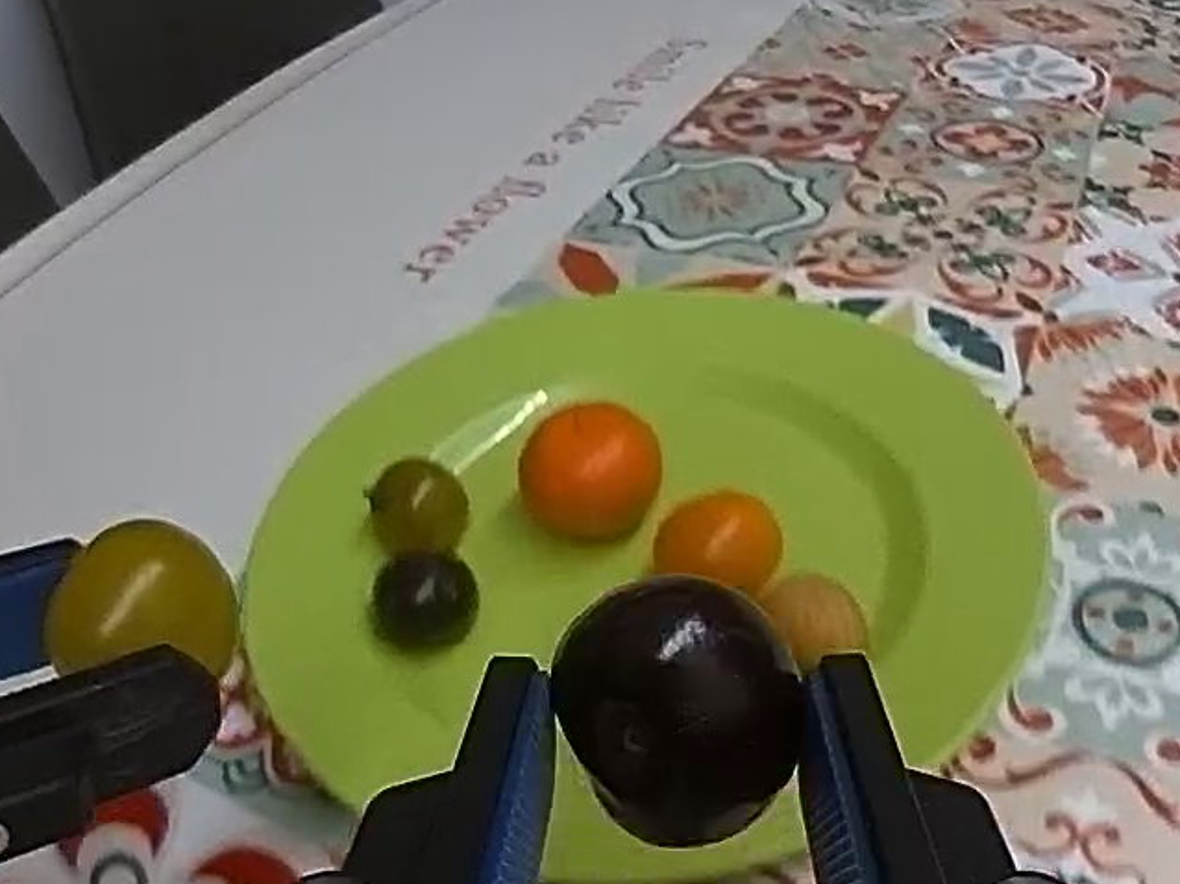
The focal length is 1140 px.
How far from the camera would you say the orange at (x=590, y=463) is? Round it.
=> roughly 0.30 m
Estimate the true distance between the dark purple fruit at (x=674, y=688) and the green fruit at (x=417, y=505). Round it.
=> roughly 0.21 m
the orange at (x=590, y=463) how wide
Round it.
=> roughly 0.04 m
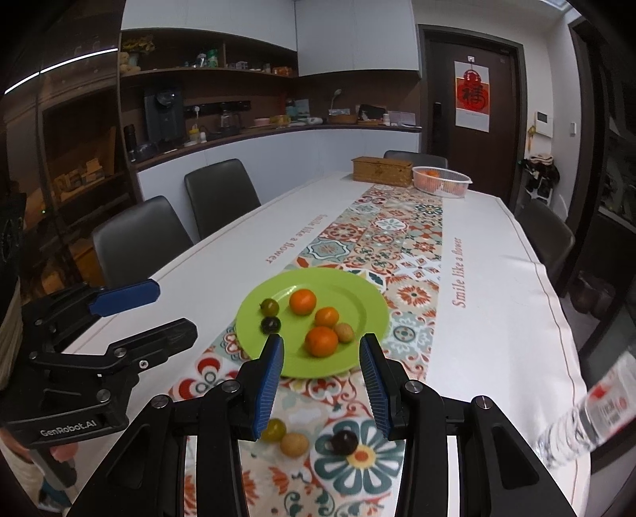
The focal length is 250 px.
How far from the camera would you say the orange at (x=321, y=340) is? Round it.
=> roughly 0.28 m
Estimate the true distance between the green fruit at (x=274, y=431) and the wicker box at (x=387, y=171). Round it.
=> roughly 0.99 m
